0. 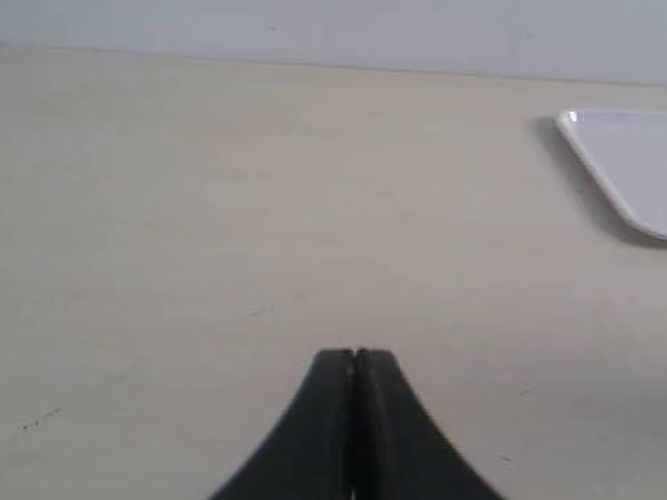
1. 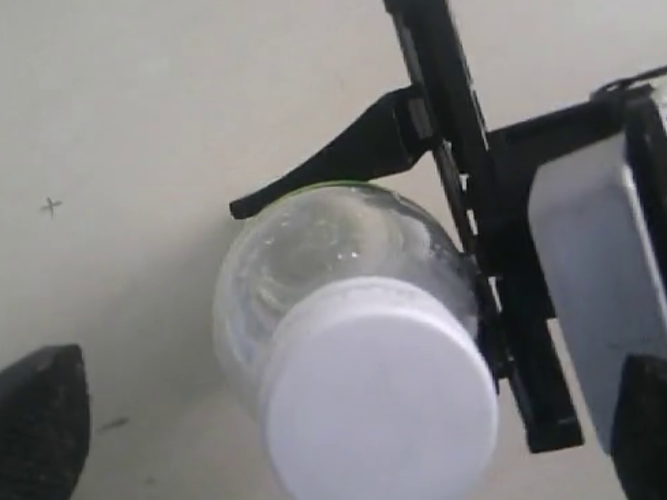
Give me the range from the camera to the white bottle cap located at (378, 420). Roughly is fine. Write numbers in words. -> four inches
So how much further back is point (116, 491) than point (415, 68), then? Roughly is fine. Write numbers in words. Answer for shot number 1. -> five inches
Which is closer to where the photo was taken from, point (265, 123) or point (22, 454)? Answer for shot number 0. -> point (22, 454)
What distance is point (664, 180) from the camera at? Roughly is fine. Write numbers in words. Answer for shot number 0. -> twenty-one inches
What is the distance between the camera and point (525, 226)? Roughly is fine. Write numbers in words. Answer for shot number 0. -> eighteen inches
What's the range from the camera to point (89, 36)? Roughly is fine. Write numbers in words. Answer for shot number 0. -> twenty-five inches
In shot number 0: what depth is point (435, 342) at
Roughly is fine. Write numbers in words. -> fifteen inches
